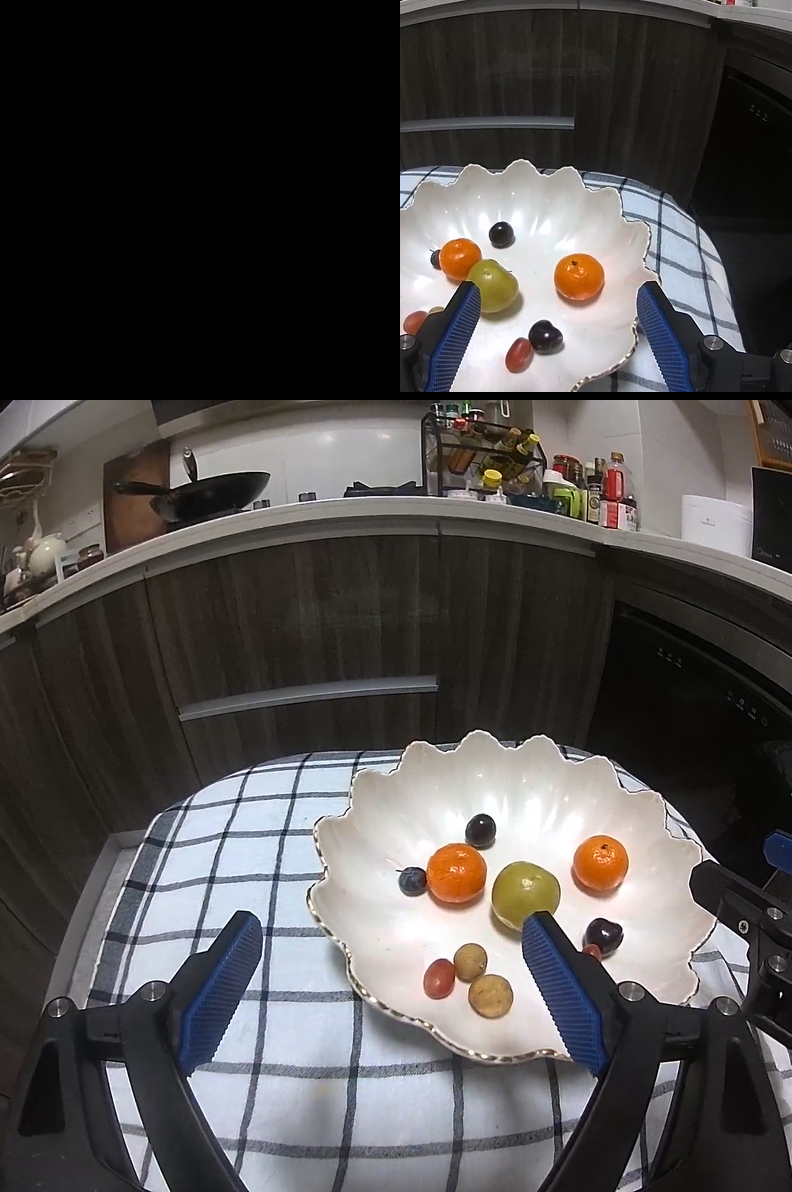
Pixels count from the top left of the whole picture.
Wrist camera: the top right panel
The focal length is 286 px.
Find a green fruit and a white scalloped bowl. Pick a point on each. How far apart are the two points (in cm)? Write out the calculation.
Green fruit: at (495, 286), depth ≈ 22.6 cm
White scalloped bowl: at (536, 193), depth ≈ 33.6 cm
Offset across the image ≈ 8.5 cm
Depth offset = 33.6 − 22.6 = 11.0 cm
Total distance = √(offset across the image² + depth offset²) = √(8.5² + 11.0²) = 13.9 cm
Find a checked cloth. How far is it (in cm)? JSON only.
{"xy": [670, 222], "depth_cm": 34.7}
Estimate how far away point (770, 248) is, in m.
0.466
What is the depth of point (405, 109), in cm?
75.3
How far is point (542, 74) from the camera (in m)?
0.695
